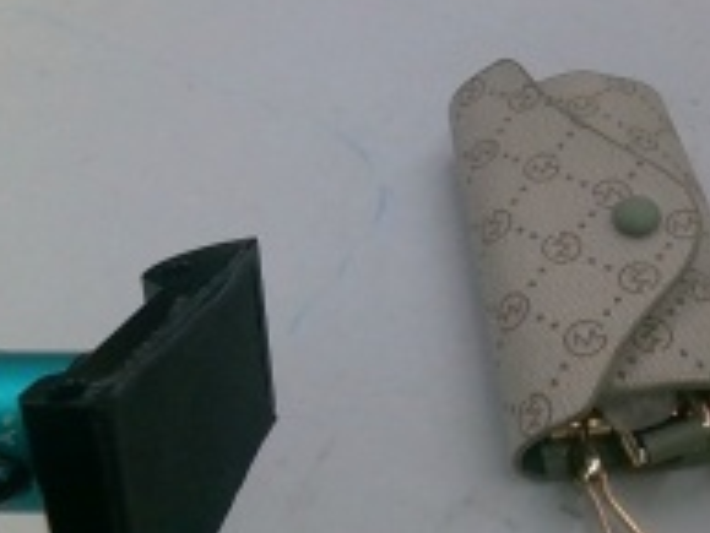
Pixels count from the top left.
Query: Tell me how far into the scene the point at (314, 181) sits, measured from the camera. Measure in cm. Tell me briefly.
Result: From where the picture was taken, the point at (314, 181) is about 22.6 centimetres away.
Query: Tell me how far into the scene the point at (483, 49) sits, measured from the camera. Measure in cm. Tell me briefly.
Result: From where the picture was taken, the point at (483, 49) is about 27.1 centimetres away.
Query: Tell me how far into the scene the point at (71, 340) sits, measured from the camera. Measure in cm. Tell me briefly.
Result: From where the picture was taken, the point at (71, 340) is about 19.3 centimetres away.
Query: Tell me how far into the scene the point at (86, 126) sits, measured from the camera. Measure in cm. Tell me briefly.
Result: From where the picture was taken, the point at (86, 126) is about 24.6 centimetres away.
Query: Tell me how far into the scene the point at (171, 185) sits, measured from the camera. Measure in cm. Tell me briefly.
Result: From where the picture was taken, the point at (171, 185) is about 22.7 centimetres away.
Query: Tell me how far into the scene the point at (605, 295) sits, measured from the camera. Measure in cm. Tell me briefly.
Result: From where the picture was taken, the point at (605, 295) is about 15.5 centimetres away.
